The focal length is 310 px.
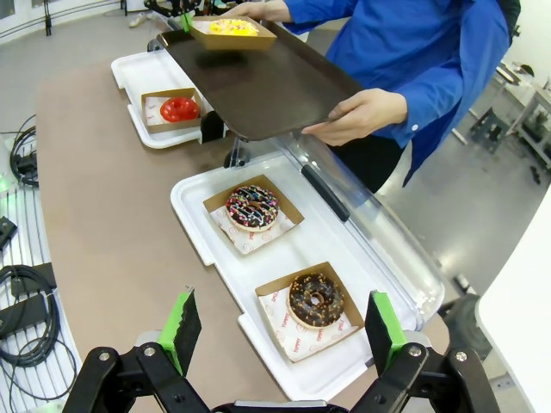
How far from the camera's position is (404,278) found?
1.192 ft

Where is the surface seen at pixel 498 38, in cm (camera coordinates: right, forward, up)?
(45.5, 44.7, 35.7)

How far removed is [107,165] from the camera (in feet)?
1.941

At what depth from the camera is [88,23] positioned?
2.662 metres

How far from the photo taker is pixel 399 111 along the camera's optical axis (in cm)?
46.1

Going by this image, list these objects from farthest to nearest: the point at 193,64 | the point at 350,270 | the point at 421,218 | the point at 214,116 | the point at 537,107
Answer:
the point at 537,107
the point at 421,218
the point at 214,116
the point at 350,270
the point at 193,64

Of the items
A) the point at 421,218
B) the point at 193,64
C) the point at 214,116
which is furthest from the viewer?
the point at 421,218

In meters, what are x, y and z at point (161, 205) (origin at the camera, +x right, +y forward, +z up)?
(-0.216, 0.564, 0.015)

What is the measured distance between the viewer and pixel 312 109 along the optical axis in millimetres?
486

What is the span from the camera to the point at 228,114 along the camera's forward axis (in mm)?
430

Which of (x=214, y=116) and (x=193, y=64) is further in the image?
(x=214, y=116)

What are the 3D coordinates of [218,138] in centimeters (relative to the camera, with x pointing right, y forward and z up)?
(-13.2, 69.3, 17.2)

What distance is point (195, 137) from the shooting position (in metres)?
0.657

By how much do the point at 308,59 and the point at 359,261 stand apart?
41.7cm

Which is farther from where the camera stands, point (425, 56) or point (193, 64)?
point (425, 56)

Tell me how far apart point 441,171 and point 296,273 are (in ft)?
7.716

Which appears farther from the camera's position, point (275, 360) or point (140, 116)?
point (140, 116)

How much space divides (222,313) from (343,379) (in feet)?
0.703

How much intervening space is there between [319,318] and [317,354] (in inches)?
2.28

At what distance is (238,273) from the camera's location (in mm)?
509

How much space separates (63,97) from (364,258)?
2.892 ft

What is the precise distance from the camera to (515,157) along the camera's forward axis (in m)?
3.014

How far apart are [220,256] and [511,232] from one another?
106.84 inches
